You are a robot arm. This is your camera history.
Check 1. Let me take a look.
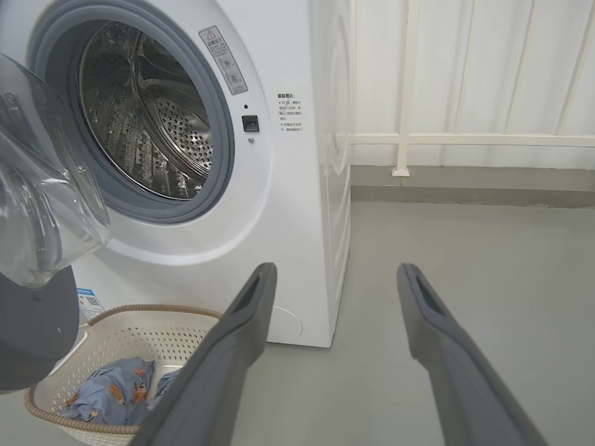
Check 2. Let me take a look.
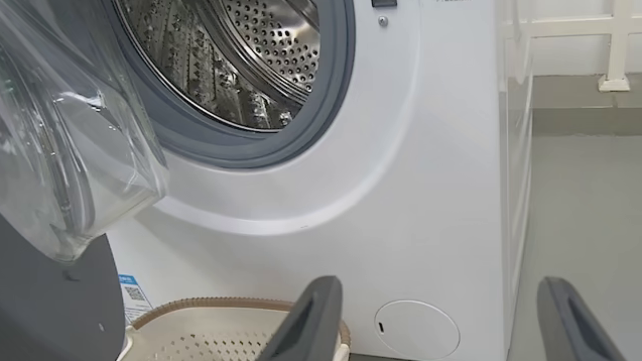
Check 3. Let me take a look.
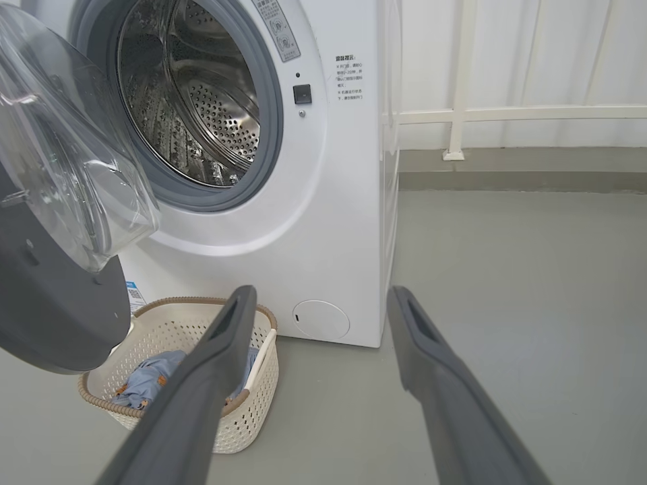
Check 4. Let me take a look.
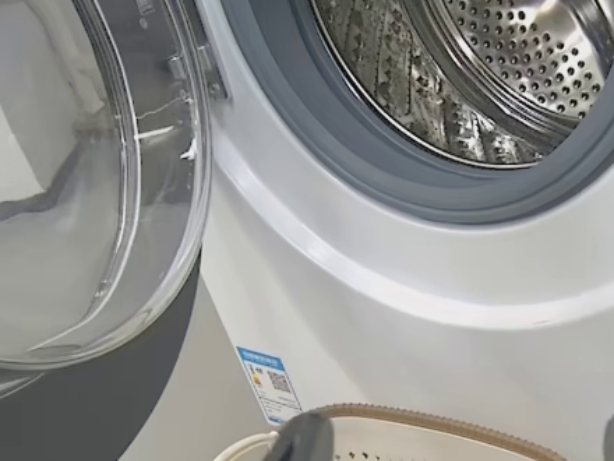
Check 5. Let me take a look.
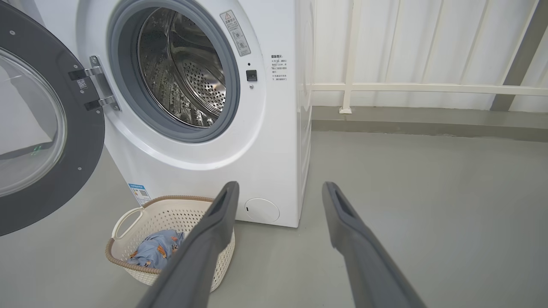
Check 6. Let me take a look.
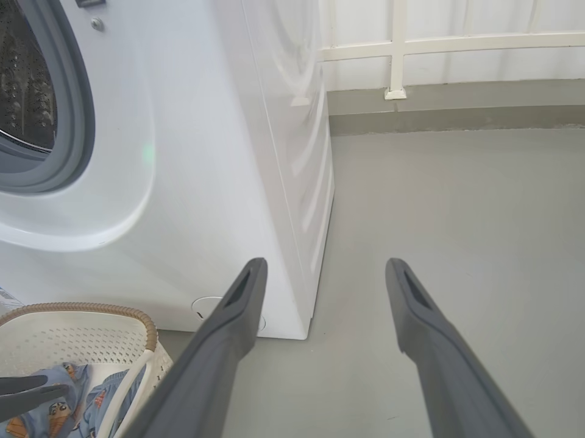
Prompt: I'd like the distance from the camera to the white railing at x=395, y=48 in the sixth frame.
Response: 82.9 cm

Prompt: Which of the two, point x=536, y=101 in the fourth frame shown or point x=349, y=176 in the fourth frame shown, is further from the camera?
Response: point x=536, y=101 in the fourth frame shown

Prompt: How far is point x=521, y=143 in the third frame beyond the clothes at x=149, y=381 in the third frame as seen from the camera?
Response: 70.8 cm

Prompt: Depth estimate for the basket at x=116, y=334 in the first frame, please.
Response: 59.6 cm

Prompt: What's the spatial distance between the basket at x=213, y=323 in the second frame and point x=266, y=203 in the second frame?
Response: 17.5 cm

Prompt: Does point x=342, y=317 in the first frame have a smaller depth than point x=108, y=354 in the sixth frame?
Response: no

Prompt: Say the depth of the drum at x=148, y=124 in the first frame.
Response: 79.2 cm

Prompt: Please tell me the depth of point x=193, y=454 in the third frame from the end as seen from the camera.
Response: 78.2 cm

